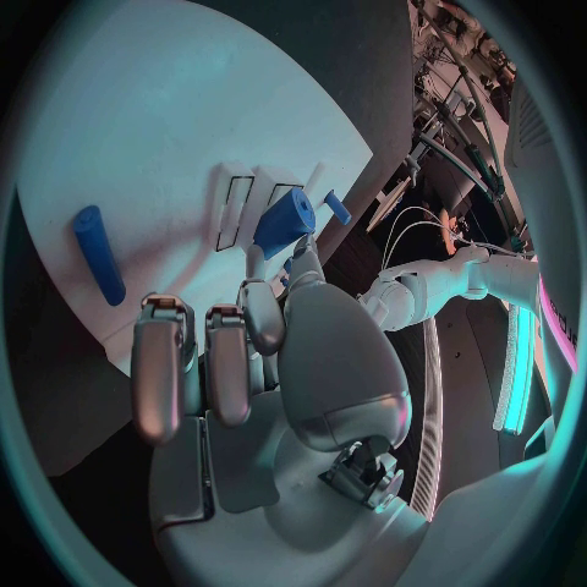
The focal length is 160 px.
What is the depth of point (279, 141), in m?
0.102
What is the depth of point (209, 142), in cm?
6.9
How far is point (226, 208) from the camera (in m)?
0.101
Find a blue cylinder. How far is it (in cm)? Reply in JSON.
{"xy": [292, 217], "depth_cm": 12.0}
